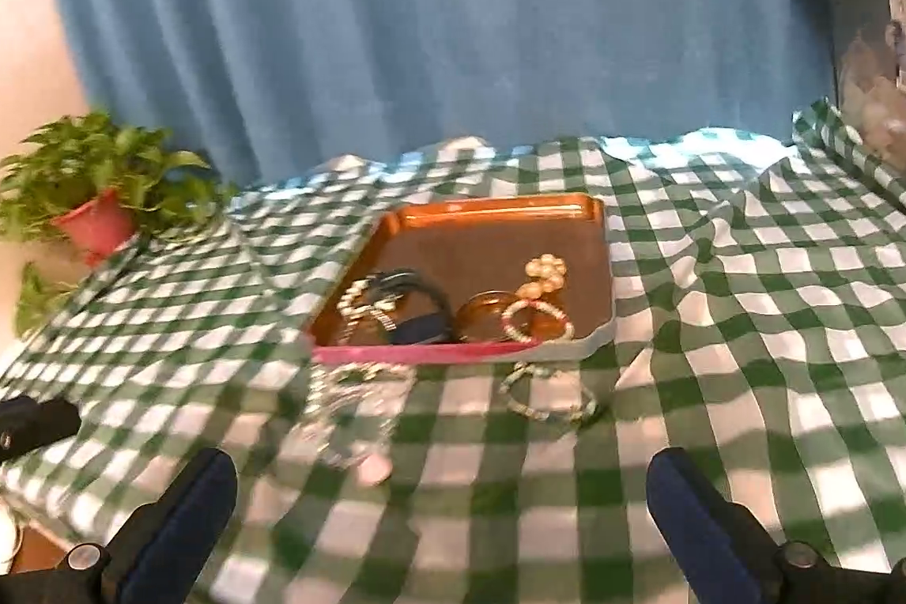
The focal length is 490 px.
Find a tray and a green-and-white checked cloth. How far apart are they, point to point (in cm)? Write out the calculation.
Tray: at (476, 245), depth: about 50.1 cm
Green-and-white checked cloth: at (840, 356), depth: about 25.5 cm
Difference in the image plane: about 26.4 cm
Depth difference = 50.1 - 25.5 = 24.6 cm
Straight-line distance = sqrt(difference in the image plane^2 + depth difference^2) = sqrt(26.4^2 + 24.6^2) = 36.1 cm
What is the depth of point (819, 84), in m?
0.50
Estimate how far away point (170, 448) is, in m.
0.34
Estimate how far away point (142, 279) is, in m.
0.66
